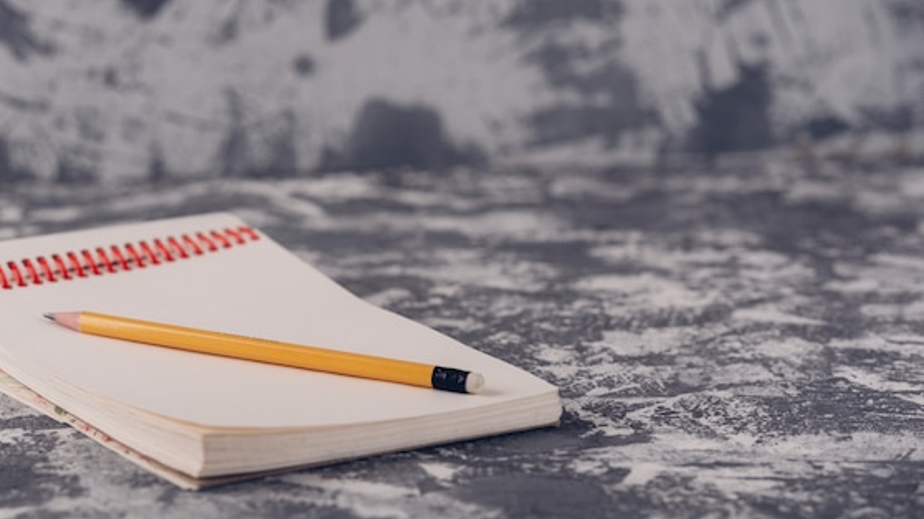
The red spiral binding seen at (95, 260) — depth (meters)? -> Roughly 0.813 m from the viewpoint.
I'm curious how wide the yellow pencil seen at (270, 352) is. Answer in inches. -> Approximately 0.3 in.
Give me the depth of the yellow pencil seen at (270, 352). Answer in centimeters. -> I'd estimate 71.4 cm.
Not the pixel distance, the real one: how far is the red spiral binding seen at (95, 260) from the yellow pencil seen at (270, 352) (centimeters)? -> That's roughly 13.0 cm.
